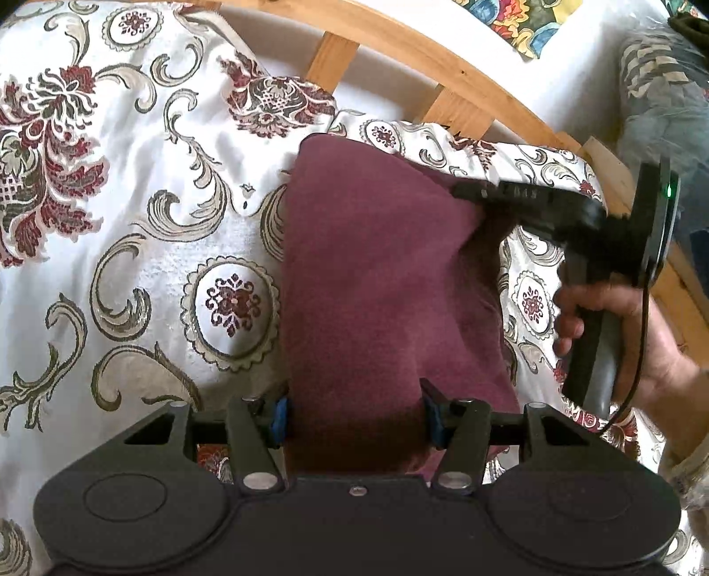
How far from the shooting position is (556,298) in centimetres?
21.5

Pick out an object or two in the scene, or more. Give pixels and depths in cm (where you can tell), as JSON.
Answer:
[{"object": "maroon garment", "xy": [377, 275]}, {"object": "wooden bed rail", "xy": [399, 49], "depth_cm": 33.8}, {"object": "patterned bed cover", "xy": [133, 222], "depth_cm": 18.4}]

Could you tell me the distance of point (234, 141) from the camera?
27.2 cm

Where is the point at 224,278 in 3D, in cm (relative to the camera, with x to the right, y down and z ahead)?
(-8.6, -1.8, 20.3)

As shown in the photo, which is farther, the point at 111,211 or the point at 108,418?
the point at 111,211

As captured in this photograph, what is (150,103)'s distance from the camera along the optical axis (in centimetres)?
21.2

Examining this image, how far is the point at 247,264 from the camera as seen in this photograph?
0.218 meters

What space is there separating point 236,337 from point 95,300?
92 mm

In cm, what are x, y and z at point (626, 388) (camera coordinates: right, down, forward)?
(18.4, 5.6, 16.7)

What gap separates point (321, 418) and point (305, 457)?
0.018 m

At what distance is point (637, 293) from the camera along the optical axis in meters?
0.155

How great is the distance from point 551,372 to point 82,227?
0.451 meters

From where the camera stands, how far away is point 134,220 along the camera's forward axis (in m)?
0.185

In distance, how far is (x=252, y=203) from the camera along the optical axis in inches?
9.86

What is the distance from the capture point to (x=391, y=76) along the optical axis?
0.391 meters

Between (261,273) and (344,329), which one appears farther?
(261,273)

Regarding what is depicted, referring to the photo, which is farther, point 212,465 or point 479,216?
point 479,216

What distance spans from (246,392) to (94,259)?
0.129 m
